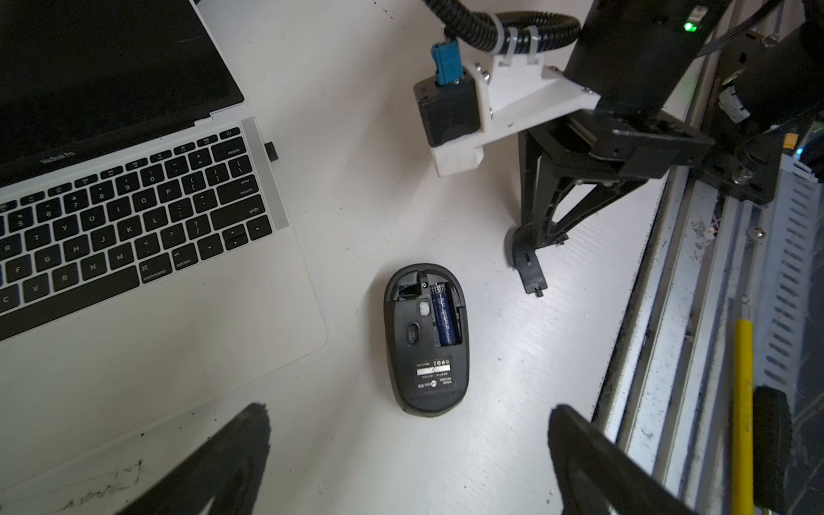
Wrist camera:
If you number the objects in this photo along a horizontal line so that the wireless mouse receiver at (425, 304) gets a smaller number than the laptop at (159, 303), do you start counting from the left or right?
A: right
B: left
A
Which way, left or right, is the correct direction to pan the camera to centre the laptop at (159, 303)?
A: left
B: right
A
